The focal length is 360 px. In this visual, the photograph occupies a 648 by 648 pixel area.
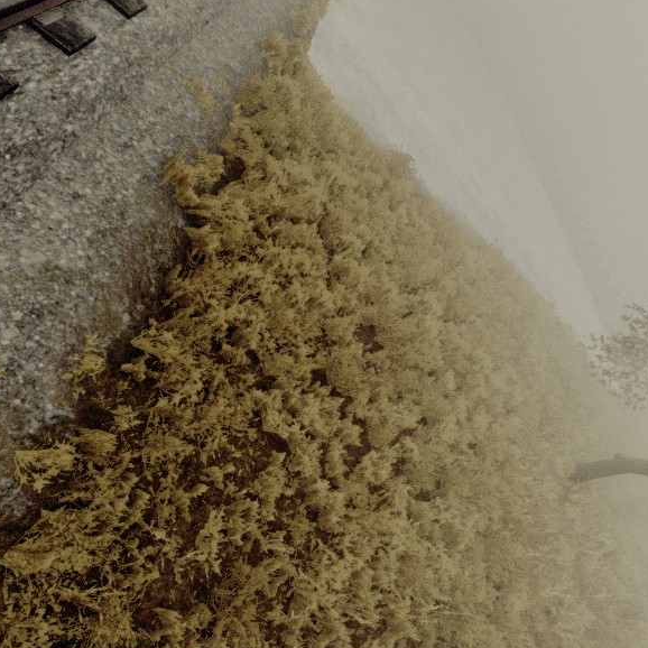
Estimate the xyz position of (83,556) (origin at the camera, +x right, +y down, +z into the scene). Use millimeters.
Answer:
(-1704, 1648, 2609)

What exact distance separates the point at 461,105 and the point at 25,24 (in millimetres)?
27977

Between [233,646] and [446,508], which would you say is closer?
[233,646]

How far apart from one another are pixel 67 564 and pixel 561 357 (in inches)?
536

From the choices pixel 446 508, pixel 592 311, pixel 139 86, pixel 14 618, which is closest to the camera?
pixel 14 618

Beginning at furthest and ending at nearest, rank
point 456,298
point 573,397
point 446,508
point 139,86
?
point 573,397
point 456,298
point 446,508
point 139,86

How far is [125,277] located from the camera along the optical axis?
3578mm

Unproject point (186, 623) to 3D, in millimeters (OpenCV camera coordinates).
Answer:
(-1132, 2476, 3036)

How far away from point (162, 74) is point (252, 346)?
13.2 feet

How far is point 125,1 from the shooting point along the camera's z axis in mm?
4683

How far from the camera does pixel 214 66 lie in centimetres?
579

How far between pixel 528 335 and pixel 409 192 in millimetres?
6448

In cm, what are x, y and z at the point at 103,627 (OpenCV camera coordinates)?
(-158, 218, 265)

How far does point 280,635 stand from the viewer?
365 centimetres

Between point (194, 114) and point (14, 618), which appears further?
point (194, 114)

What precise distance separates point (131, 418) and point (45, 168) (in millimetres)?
2473

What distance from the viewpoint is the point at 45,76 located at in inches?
141

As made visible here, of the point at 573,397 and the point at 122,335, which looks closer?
the point at 122,335

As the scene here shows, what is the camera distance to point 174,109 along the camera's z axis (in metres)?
4.81

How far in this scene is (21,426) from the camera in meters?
2.64

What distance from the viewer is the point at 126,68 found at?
4.40 metres

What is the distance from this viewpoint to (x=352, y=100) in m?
10.8
